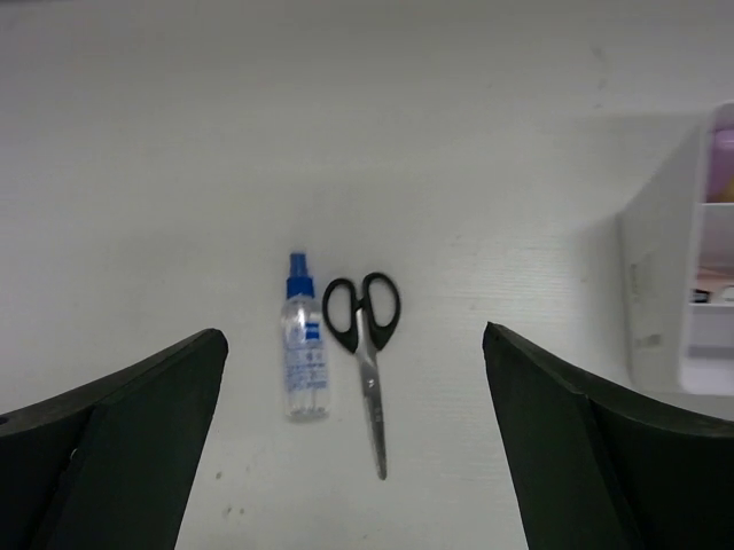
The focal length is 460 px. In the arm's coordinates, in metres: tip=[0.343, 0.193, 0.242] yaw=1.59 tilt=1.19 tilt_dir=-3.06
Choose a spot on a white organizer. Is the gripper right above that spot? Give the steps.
White organizer: pixel (673, 234)
Spot straight below the gripper: (411, 386)
Gap right in the image ≈ 0.167 m
Gap up in the image ≈ 0.077 m
Image right, in the arm's axes = (cos(yaw), sin(yaw)) = (cos(1.59), sin(1.59)) = (-0.019, 1.000)
Image up, in the arm's axes = (-sin(yaw), cos(yaw)) = (-1.000, -0.019)
Move = gap right · image right + gap up · image up = 0.167 · (-0.019, 1.000) + 0.077 · (-1.000, -0.019) = (-0.080, 0.166) m
New position = tip + move = (0.343, 0.193) + (-0.080, 0.166) = (0.263, 0.359) m
Distance to move = √((-0.080)² + 0.166²) = 0.184 m
Lined up (within 0.02 m)? 0.184 ≥ 0.02, so no
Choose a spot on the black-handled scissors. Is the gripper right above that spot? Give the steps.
Black-handled scissors: pixel (365, 337)
Spot straight below the gripper: (411, 386)
Gap right in the image ≈ -0.034 m
Gap up in the image ≈ 0.039 m
Image right, in the arm's axes = (cos(yaw), sin(yaw)) = (cos(1.59), sin(1.59)) = (-0.019, 1.000)
Image up, in the arm's axes = (-sin(yaw), cos(yaw)) = (-1.000, -0.019)
Move = gap right · image right + gap up · image up = -0.034 · (-0.019, 1.000) + 0.039 · (-1.000, -0.019) = (-0.038, -0.035) m
New position = tip + move = (0.343, 0.193) + (-0.038, -0.035) = (0.305, 0.158) m
Distance to move = √((-0.038)² + (-0.035)²) = 0.052 m
Lined up (within 0.02 m)? 0.052 ≥ 0.02, so no
